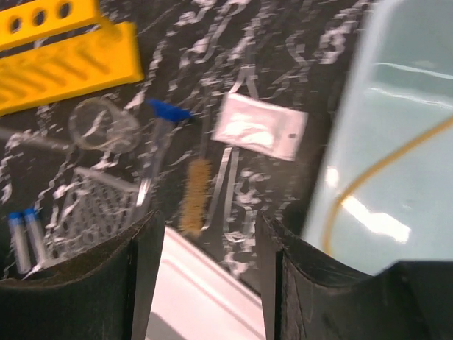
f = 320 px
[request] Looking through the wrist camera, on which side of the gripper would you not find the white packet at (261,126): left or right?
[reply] left
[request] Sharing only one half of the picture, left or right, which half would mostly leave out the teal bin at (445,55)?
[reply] left
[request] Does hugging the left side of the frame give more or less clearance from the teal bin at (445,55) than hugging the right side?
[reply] more
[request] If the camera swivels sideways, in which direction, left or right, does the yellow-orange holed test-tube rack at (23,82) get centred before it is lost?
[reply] left
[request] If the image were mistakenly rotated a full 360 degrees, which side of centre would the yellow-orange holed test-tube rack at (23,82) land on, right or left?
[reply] left
